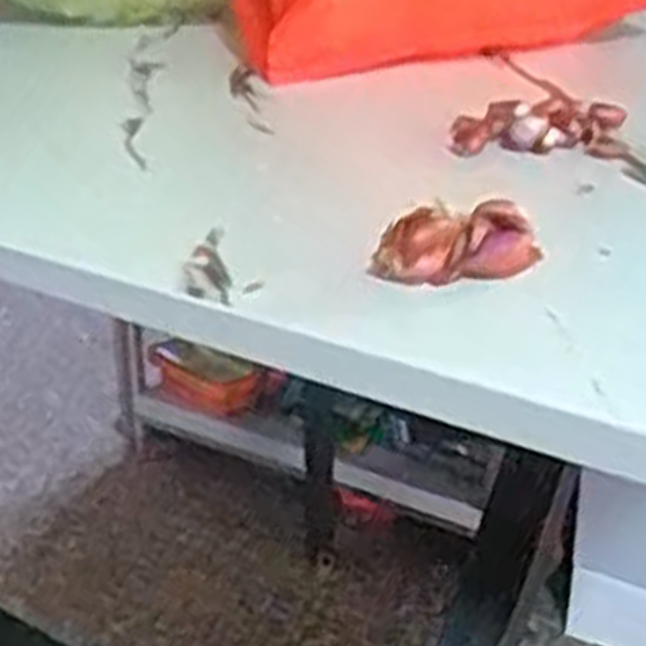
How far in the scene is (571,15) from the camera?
68.3cm

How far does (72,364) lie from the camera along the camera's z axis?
1.855 m

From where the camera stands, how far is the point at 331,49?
64.3 cm

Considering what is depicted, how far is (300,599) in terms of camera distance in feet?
4.570

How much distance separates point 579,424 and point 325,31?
0.381m

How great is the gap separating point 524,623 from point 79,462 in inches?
25.26

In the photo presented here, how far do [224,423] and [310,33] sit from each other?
3.141 ft

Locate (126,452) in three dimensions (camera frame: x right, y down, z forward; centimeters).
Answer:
(-25.8, 17.1, 166.4)

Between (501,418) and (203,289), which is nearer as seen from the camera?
(501,418)

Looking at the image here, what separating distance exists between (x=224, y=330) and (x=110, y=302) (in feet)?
0.155

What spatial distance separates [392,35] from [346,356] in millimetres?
363

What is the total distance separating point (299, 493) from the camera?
1506 millimetres

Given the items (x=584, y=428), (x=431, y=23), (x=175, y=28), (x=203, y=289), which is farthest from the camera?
(x=175, y=28)

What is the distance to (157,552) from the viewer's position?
1475 millimetres

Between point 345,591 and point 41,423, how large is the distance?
1.903 ft

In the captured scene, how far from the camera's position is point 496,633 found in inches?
53.93

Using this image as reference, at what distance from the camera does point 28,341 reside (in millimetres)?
1943

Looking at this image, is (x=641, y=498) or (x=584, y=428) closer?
(x=584, y=428)

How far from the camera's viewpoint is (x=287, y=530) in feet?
4.890

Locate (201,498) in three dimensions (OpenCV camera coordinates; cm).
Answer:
(-15.0, 21.7, 155.7)

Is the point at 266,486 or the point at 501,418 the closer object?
the point at 501,418

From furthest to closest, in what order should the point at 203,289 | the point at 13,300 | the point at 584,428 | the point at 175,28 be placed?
1. the point at 13,300
2. the point at 175,28
3. the point at 203,289
4. the point at 584,428

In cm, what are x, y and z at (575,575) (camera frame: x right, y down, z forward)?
(26.3, 26.3, 129.8)
